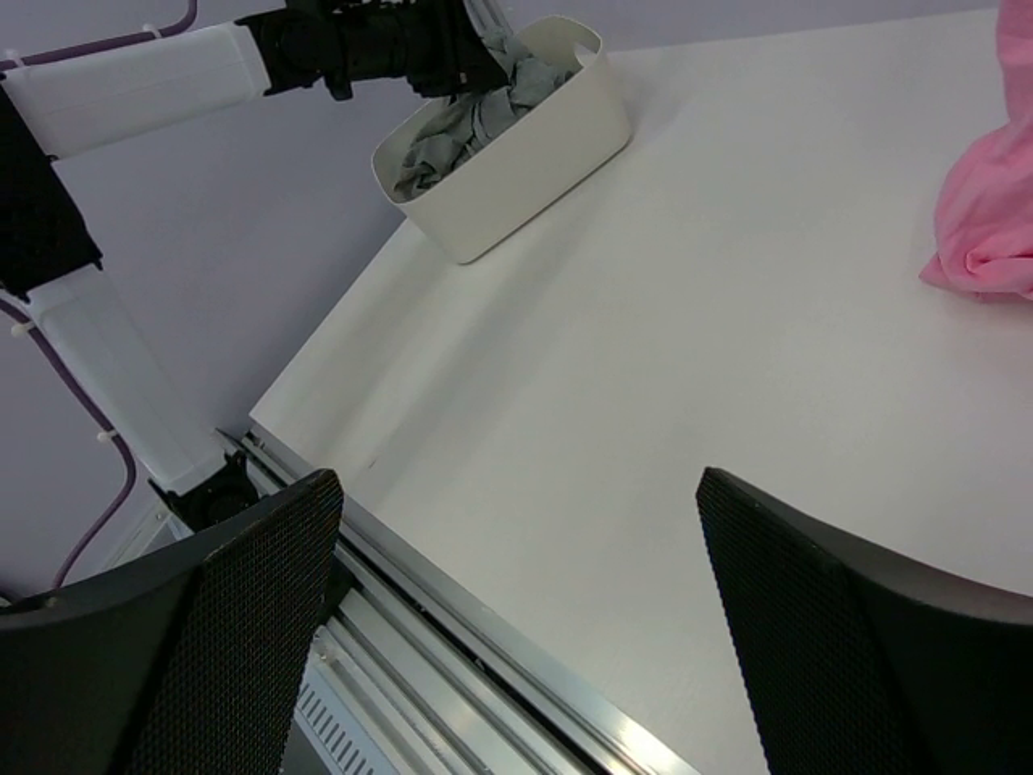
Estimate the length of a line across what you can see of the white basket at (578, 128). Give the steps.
Physical size ≈ 27.1 cm
Opposite edges: (408, 216), (608, 62)
Apparent size = √((608 − 408)² + (216 − 62)²) = 252 px
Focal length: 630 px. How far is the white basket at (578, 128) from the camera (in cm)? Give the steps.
Depth = focal length × physical size / apparent size = 630 × 27.1 / 252 = 67.8 cm
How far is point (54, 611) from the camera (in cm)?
6.8
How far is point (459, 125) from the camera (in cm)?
71.9
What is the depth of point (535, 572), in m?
0.500
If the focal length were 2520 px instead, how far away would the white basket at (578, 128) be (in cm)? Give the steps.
Depth = focal length × physical size / apparent size = 2520 × 27.1 / 252 = 271.0 cm
